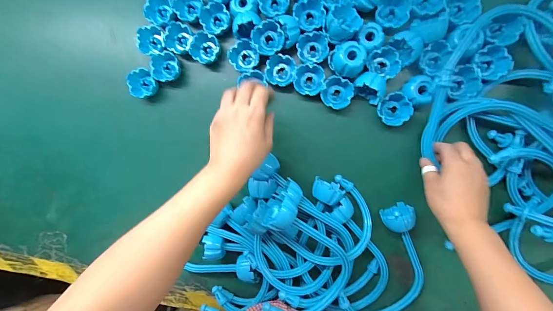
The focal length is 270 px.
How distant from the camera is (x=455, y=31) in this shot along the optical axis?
1.302 ft

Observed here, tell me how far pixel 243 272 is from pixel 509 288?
1.119ft

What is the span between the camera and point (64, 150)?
1.832ft

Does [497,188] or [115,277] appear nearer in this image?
[115,277]

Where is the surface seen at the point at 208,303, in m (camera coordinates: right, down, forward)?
(-0.126, 0.275, 0.510)

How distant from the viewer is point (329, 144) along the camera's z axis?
46.8cm

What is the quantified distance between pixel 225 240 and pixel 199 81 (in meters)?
0.293

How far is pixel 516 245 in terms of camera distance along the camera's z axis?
41.7 cm

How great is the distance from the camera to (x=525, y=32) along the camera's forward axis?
1.255ft

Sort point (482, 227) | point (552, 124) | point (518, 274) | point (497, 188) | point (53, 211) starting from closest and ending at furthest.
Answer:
point (518, 274) < point (482, 227) < point (552, 124) < point (497, 188) < point (53, 211)

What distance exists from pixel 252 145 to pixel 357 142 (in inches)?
8.04

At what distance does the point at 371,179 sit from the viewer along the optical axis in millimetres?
454

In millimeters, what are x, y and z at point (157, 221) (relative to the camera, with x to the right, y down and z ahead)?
(-122, 68, 282)

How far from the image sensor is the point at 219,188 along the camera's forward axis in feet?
1.038

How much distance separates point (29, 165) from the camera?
55.7 centimetres

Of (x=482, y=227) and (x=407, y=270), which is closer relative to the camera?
(x=482, y=227)

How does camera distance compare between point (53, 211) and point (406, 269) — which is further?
point (53, 211)

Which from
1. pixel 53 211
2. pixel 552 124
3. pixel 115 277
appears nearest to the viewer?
pixel 115 277

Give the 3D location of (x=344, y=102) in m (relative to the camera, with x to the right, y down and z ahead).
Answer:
(0.108, -0.084, 0.435)

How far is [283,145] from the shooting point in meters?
0.476

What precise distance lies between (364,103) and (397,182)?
141 millimetres

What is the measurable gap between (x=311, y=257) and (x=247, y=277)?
109 mm

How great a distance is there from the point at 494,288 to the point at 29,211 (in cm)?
76.8
